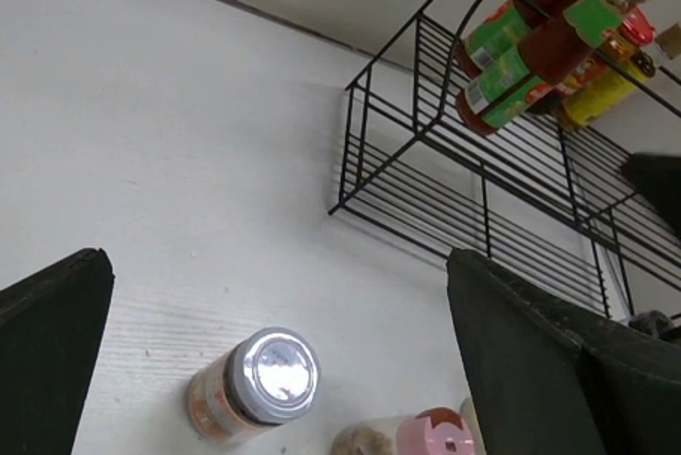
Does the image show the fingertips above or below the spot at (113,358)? The fingertips appear above the spot at (113,358) in the image.
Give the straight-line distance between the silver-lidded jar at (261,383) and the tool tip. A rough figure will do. 0.24 m, roughly.
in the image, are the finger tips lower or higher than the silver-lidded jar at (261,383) The finger tips are higher in the image.
